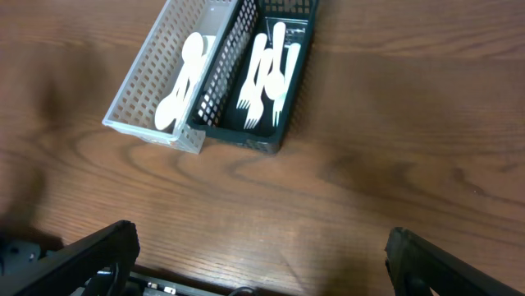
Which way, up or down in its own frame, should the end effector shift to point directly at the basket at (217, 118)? down
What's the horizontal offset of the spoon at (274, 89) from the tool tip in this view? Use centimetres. right 2 centimetres
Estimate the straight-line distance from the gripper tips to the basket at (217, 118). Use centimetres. about 34 centimetres
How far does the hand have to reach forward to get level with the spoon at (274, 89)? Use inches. about 14 inches
